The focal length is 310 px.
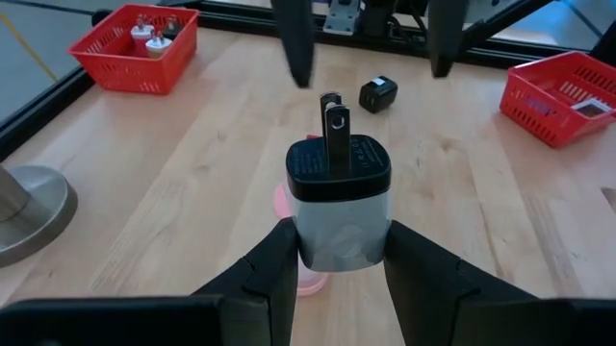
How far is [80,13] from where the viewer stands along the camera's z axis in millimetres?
2475

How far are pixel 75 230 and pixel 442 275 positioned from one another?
1.013ft

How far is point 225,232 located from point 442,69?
23.5cm

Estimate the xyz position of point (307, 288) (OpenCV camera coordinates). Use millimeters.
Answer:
(-2, 89, 245)

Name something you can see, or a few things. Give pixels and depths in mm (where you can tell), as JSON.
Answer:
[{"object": "white plug adapter", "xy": [339, 208], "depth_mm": 86}, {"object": "pink disc", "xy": [286, 205]}]

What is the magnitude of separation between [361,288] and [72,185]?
0.289m

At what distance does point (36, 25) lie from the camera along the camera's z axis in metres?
2.306

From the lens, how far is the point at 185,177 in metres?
0.315

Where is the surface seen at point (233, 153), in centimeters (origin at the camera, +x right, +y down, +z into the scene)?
(-8.5, -2.5, 34.3)

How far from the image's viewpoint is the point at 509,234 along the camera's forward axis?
294mm

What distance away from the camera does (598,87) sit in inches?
17.11

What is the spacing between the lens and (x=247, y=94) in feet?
1.375

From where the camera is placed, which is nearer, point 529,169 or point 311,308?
point 311,308

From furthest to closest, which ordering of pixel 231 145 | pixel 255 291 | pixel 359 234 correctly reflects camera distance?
pixel 231 145, pixel 359 234, pixel 255 291

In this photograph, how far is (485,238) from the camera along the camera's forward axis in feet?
0.949

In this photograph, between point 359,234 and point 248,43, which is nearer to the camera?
point 359,234

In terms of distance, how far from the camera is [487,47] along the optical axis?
53.5 cm

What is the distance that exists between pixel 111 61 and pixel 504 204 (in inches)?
18.32
